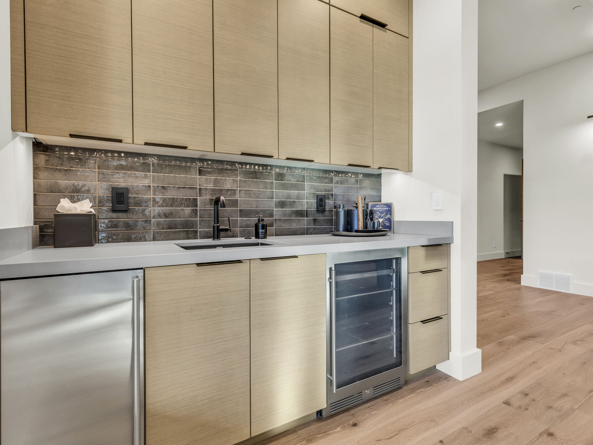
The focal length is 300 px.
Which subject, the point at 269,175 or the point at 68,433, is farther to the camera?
the point at 269,175

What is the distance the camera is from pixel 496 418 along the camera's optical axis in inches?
64.3

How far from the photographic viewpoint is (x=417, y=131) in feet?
7.89

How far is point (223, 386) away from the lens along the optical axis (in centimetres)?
132

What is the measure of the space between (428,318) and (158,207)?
191cm

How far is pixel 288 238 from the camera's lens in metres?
2.14

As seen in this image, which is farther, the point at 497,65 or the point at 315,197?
the point at 497,65

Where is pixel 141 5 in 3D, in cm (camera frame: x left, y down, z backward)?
(78, -109, -147)

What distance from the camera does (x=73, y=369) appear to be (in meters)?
1.06

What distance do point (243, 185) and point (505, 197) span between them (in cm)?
805

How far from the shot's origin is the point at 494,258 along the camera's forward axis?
7471 mm

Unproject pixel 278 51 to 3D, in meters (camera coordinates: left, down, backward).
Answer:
(0.12, -1.08, -1.86)

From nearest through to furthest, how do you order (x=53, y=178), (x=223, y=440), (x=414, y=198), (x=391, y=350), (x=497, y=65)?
(x=223, y=440) → (x=53, y=178) → (x=391, y=350) → (x=414, y=198) → (x=497, y=65)

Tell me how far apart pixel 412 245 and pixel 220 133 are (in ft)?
4.51

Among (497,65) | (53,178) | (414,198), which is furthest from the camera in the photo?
(497,65)

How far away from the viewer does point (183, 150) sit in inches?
64.4

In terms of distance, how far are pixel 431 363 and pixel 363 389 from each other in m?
0.59

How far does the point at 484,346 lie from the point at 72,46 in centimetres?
346

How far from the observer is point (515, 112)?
5.48 meters

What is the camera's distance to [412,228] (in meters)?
2.39

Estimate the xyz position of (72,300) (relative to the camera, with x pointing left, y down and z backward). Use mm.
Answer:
(810, 282, -1054)

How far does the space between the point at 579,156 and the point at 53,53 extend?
5.84 m

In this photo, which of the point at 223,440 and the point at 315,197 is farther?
the point at 315,197
